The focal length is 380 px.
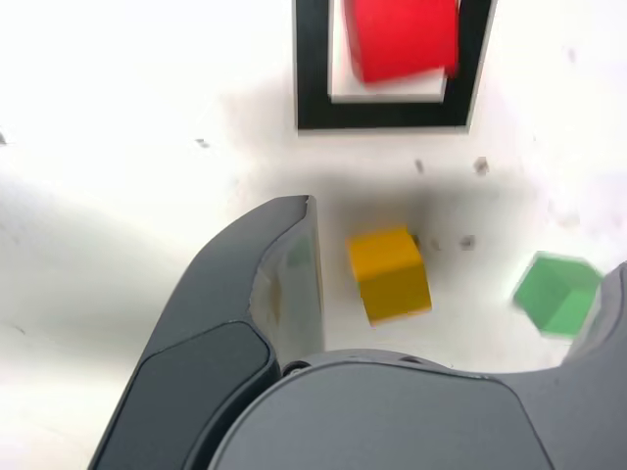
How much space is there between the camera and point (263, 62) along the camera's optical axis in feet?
0.635

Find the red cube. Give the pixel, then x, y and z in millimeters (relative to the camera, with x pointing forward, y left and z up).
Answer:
(404, 40), at (151, -37, 78)

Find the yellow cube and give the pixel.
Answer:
(391, 275)

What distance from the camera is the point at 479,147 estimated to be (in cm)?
22.4

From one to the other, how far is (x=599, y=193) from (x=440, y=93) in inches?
5.19

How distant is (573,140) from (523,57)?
0.208 ft

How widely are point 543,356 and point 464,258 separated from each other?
14.3cm

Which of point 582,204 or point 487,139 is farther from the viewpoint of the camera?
point 582,204

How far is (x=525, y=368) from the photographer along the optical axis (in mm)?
335

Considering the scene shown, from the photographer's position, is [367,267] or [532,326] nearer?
[367,267]

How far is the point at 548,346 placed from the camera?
322 millimetres

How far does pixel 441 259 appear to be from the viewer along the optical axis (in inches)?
10.48

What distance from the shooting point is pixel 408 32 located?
0.491 ft

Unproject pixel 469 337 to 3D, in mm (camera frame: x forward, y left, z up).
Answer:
(310, -130, -83)

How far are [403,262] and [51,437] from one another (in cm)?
36.6

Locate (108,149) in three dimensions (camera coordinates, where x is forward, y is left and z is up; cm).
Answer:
(21.3, 11.3, 4.8)

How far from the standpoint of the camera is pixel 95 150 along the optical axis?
21.3 centimetres

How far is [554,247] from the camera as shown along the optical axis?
266 mm

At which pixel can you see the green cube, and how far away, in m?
[555, 292], 0.248 m

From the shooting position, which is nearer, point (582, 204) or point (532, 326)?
point (582, 204)
